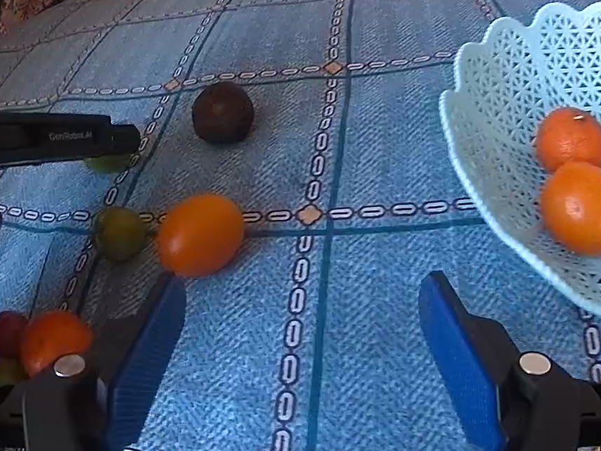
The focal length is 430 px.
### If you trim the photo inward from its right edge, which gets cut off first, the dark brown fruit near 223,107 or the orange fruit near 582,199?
the orange fruit

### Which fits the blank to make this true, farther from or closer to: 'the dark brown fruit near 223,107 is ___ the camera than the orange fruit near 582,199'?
farther from

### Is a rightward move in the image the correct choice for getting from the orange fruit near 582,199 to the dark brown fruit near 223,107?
no

